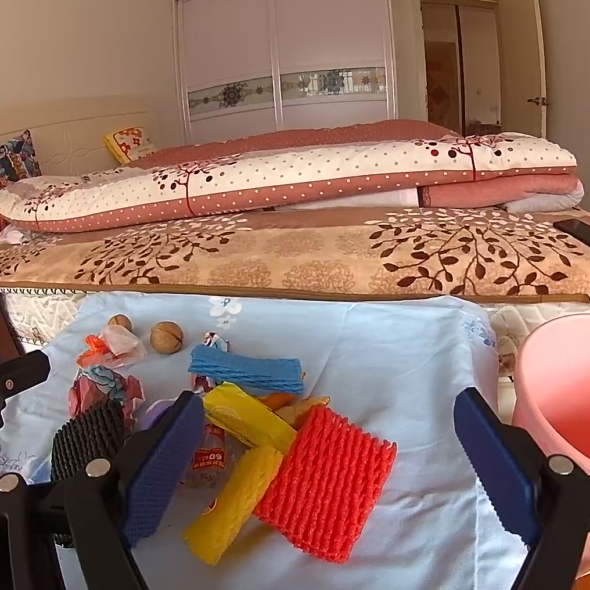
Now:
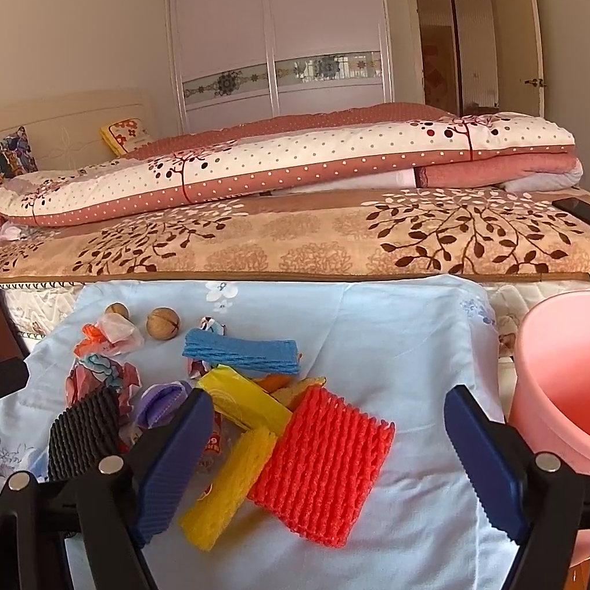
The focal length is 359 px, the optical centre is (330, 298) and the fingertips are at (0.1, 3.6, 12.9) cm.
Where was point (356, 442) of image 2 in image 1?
[359, 461]
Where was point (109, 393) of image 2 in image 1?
[113, 406]
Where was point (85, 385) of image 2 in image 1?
[89, 396]
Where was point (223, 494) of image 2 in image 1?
[228, 510]
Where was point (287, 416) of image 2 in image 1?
[292, 434]
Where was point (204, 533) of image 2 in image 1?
[210, 548]
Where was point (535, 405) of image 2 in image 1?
[534, 425]
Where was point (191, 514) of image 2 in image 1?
[195, 528]
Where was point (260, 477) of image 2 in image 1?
[266, 494]
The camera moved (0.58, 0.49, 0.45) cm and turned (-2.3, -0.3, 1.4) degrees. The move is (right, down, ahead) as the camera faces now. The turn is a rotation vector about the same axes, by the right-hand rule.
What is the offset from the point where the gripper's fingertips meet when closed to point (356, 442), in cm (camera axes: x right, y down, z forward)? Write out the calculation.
In image 1: (359, 461)
Lens distortion: too large to triangulate
Estimated depth ≈ 20.4 cm
Right of the camera ≈ 1.6 cm
Down from the camera ≈ 8.7 cm
From the fingertips = (right, down, depth) − fingertips = (1.6, 8.7, 20.4) − (0.1, 3.6, 12.9) = (1.5, 5.1, 7.5) cm
Would closing now pinch that exact spot? no
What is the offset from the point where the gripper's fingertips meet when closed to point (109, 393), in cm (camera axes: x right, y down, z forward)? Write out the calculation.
In image 1: (113, 406)
Lens distortion: too large to triangulate
Estimated depth ≈ 20.7 cm
Right of the camera ≈ -15.3 cm
Down from the camera ≈ 6.6 cm
From the fingertips = (right, down, depth) − fingertips = (-15.3, 6.6, 20.7) − (0.1, 3.6, 12.9) = (-15.4, 3.0, 7.8) cm
Would closing now pinch that exact spot? no
